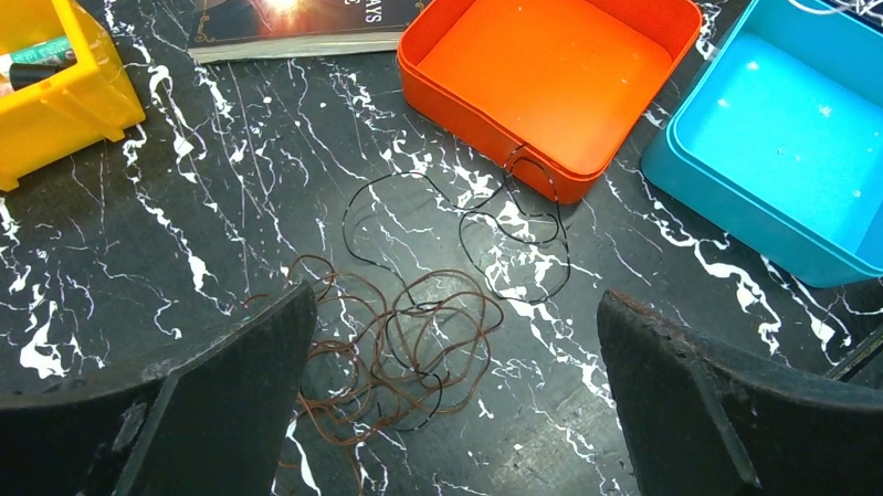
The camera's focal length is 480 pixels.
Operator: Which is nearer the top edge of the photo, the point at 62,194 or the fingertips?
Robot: The point at 62,194.
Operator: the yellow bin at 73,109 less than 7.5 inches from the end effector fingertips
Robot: Nope.
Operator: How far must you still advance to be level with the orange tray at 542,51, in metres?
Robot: 0.315 metres.
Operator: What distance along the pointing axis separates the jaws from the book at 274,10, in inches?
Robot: 13.4 inches.
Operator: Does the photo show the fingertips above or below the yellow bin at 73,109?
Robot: Below.
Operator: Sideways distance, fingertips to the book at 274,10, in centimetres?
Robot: Left 16.2 centimetres.
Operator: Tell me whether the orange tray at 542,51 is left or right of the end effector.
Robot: Right.
